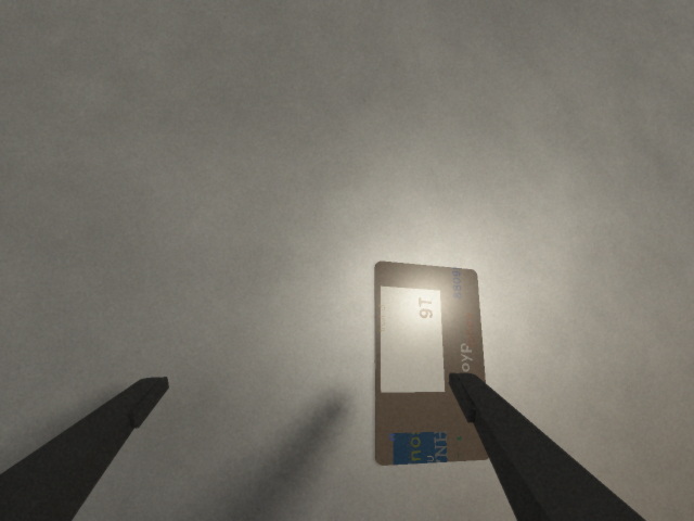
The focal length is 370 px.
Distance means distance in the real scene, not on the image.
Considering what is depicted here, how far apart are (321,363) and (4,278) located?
0.120m

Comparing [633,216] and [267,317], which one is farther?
[633,216]

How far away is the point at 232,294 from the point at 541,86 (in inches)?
8.88

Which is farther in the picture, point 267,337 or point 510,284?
point 510,284

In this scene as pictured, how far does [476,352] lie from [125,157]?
17.7cm

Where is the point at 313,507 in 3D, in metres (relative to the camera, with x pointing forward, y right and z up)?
(0.139, -0.013, -0.094)

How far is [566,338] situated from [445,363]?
0.237ft

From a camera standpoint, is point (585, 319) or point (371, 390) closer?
point (371, 390)

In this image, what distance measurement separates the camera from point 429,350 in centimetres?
16.7

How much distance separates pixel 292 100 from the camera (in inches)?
7.13

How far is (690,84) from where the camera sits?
0.905 ft

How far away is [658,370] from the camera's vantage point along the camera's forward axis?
0.199 m

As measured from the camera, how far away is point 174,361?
139mm

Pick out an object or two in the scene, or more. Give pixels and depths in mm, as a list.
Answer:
- card [421, 360]: 164 mm

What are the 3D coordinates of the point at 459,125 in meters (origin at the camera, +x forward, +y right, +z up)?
(0.206, 0.063, 0.076)

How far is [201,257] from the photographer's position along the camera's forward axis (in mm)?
151

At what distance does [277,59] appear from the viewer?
0.185 meters

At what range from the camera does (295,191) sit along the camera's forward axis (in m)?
0.170
